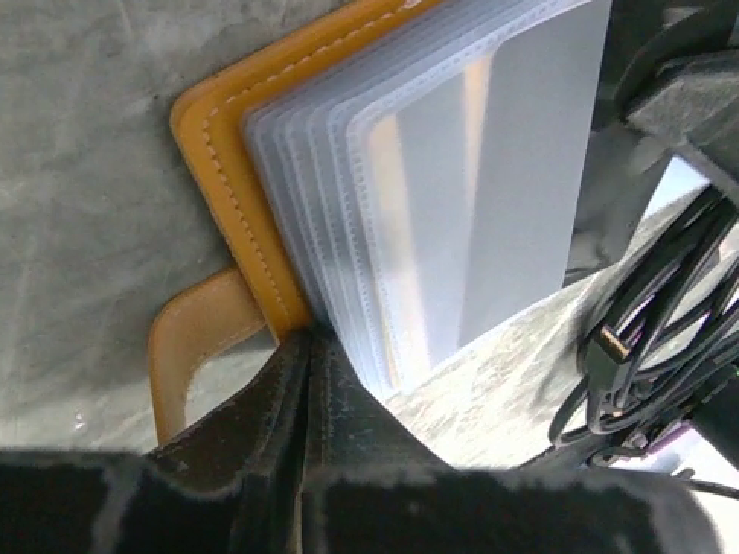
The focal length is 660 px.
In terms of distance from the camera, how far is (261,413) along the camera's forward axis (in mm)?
93

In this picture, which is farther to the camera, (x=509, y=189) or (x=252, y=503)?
(x=509, y=189)

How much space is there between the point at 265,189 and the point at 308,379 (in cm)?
3.2

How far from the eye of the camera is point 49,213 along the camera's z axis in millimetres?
93

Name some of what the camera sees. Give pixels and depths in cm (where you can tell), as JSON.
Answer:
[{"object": "grey credit card", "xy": [517, 183], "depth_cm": 13.0}, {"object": "clear sleeve", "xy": [364, 244]}]

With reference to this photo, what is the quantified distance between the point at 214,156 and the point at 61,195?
0.02 metres

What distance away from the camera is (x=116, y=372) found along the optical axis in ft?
0.41

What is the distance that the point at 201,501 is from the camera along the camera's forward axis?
0.133 feet

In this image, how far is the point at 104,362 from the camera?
122mm

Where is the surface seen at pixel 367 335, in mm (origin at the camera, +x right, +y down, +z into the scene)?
(-1, 12, 135)

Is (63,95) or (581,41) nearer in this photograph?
(63,95)

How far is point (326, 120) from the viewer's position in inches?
3.69

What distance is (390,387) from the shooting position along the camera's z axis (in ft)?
0.50

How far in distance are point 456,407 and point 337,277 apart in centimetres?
14.3

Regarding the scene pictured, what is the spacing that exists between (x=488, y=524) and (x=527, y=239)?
12.1 centimetres

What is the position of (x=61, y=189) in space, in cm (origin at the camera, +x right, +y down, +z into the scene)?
(-4.4, -1.3, 9.2)

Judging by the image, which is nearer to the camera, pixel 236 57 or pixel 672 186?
pixel 236 57

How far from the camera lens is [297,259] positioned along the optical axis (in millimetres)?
120
